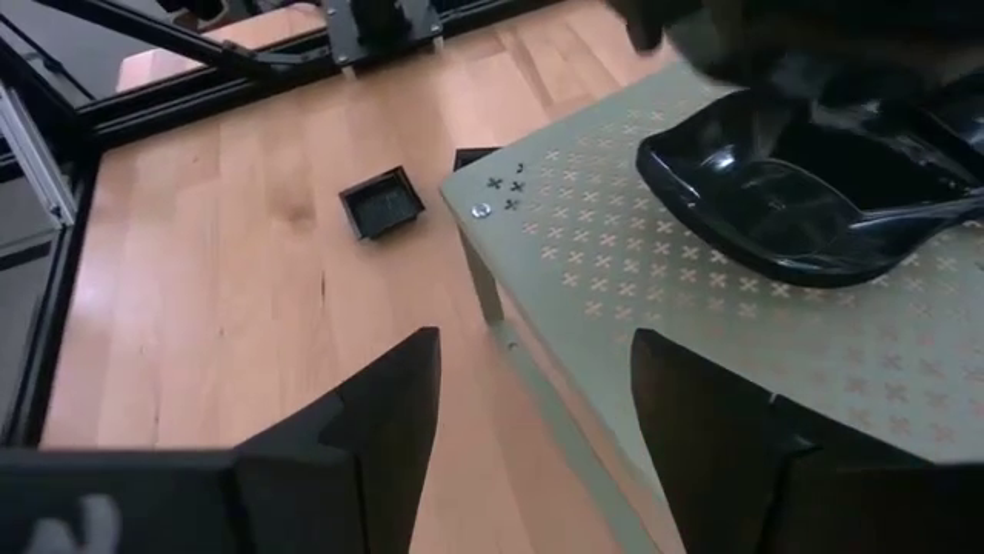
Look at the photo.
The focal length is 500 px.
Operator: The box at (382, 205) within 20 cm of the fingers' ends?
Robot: No.
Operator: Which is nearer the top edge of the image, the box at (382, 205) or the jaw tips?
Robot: The box at (382, 205).
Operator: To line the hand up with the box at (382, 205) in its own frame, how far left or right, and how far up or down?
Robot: Left 10.8 cm, down 4.3 cm.
